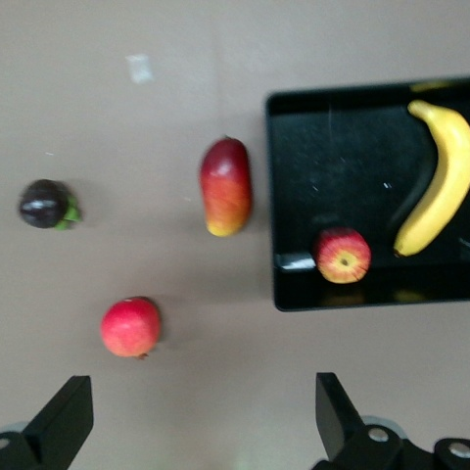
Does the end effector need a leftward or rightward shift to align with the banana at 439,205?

right

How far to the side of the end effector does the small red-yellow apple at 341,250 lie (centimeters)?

right by 14 cm

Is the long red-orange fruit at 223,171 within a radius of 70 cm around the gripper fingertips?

yes

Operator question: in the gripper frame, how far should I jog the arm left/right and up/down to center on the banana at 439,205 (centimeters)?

right by 27 cm; up by 8 cm

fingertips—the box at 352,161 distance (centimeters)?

about 40 cm

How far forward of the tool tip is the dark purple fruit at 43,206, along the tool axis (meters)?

about 0.31 m

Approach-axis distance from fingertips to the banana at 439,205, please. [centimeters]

about 31 cm

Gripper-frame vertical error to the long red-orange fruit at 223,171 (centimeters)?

up by 12 cm

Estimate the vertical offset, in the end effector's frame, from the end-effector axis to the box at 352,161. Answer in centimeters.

up by 13 cm

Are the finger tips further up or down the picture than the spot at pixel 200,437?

up

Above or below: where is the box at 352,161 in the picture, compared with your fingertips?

above

